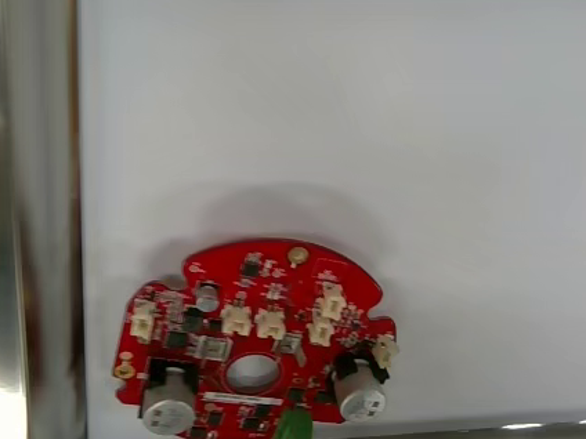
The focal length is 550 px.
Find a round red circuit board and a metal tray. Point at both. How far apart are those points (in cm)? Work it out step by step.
Round red circuit board: pixel (256, 359), depth ≈ 18.3 cm
Metal tray: pixel (13, 193), depth ≈ 13.1 cm
Difference in the image plane ≈ 7.8 cm
Depth difference = 18.3 − 13.1 = 5.2 cm
Distance = √(difference in the image plane² + depth difference²) = √(7.8² + 5.2²) = 9.4 cm
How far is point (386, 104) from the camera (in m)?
0.17
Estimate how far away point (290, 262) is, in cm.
16.5
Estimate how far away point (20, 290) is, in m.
0.14
